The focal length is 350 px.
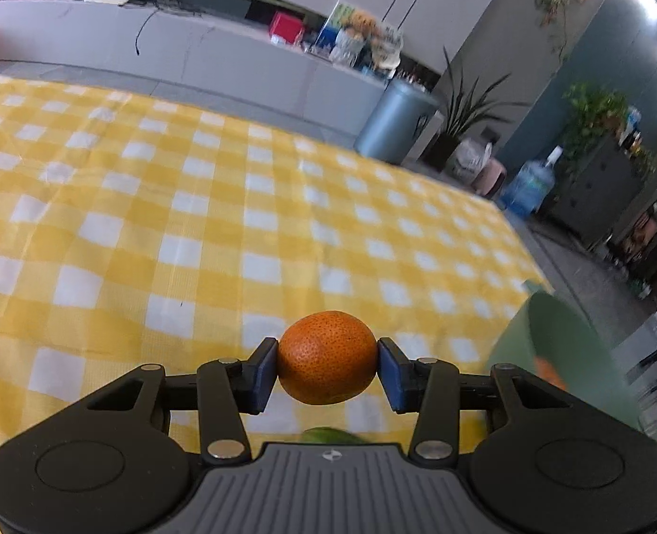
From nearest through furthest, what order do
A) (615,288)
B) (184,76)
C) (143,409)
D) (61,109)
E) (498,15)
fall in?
1. (143,409)
2. (61,109)
3. (184,76)
4. (498,15)
5. (615,288)

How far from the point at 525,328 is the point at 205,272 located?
0.232 metres

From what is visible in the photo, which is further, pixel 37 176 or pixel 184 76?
pixel 184 76

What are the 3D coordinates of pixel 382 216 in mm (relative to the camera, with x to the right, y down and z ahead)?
(63, -58, 408)

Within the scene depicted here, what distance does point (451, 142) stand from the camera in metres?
1.928

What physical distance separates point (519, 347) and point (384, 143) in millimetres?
1480

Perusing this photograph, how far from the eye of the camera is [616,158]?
2.093m

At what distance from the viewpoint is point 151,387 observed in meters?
0.084

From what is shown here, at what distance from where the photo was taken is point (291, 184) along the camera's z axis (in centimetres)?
36.9

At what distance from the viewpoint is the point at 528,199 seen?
218.5 cm

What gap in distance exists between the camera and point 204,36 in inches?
48.00

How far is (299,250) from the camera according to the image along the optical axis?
0.303 metres

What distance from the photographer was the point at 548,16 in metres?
1.511

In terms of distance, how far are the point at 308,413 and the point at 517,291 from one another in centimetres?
37.9

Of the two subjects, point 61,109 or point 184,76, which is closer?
point 61,109

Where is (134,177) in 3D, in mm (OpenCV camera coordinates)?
(-169, -78, 269)

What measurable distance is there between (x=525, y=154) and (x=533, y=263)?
2250 millimetres

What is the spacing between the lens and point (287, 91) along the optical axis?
150.5 centimetres

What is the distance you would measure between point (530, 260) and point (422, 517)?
63.0 centimetres

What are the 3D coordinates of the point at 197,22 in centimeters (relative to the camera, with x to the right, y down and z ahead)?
(-55.8, -103.4, 116.1)

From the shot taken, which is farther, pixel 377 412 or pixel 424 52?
pixel 424 52

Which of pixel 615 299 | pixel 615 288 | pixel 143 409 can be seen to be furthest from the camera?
pixel 615 288

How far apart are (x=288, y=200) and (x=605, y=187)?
10.525 feet
